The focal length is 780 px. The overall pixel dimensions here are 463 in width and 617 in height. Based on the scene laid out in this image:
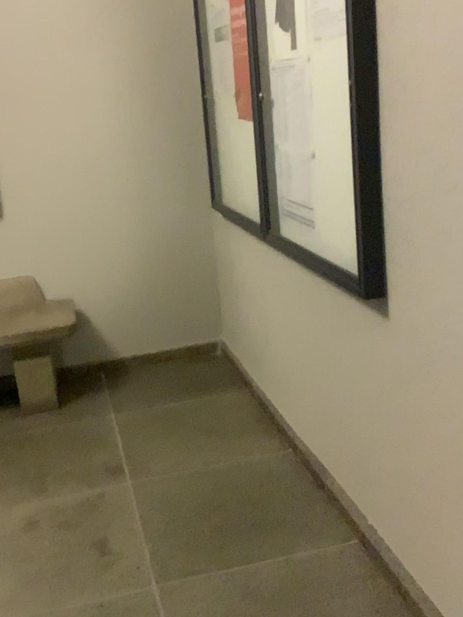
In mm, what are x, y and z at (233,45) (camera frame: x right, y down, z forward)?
(12, -1181, 3447)

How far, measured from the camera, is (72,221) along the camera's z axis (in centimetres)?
411

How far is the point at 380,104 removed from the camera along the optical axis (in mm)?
2018

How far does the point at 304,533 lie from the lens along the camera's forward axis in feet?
8.83

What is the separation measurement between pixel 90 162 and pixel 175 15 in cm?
88

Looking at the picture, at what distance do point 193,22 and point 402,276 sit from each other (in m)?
2.26

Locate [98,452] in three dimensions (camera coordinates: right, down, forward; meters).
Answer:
(-0.57, 0.62, 3.40)

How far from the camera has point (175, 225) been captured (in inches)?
168

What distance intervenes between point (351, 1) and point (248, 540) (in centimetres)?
172

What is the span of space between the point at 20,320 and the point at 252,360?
3.80ft

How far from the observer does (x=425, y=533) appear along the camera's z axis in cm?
218

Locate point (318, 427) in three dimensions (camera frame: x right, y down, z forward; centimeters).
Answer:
(32, 44, 297)

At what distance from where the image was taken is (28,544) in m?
2.75

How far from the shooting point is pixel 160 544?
268 centimetres

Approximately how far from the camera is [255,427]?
3548mm

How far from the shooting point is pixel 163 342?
4443mm

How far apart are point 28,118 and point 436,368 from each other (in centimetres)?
274

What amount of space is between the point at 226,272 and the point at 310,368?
130 cm
